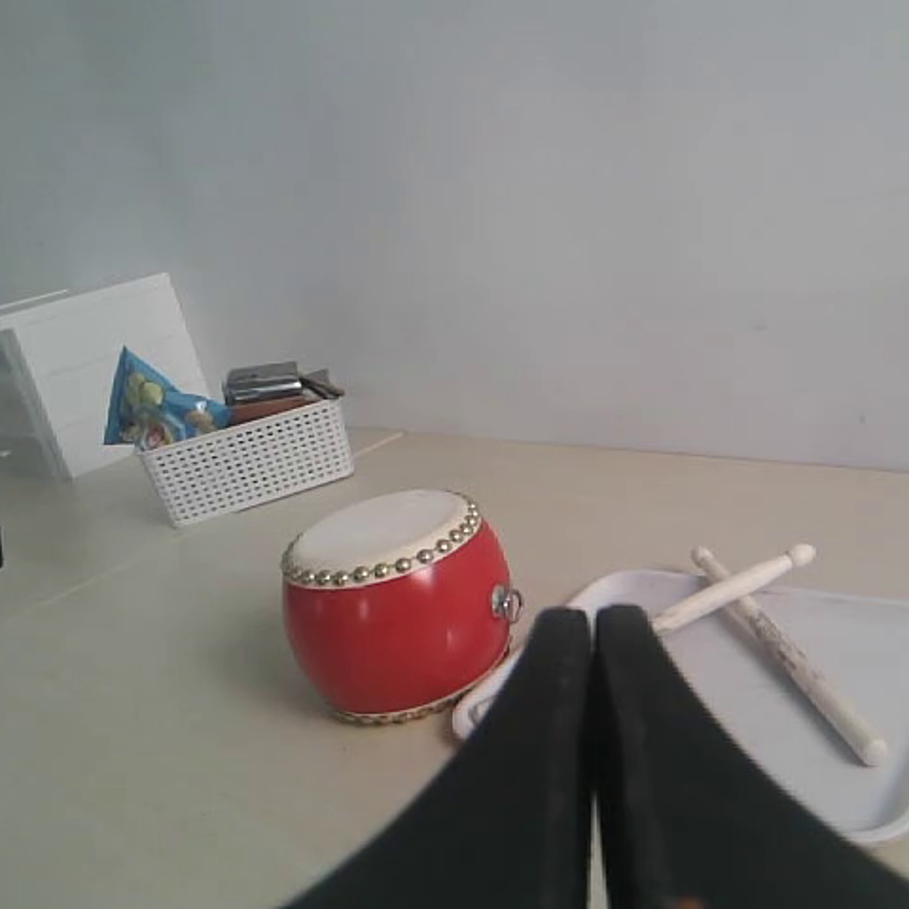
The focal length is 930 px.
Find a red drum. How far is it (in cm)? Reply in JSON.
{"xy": [394, 603], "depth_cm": 52.3}
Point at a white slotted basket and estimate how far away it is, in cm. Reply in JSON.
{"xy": [241, 461], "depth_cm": 97.3}
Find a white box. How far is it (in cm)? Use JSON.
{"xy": [71, 358], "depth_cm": 127.2}
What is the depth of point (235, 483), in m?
0.977
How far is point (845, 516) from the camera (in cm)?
67.8
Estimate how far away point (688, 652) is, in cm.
54.6
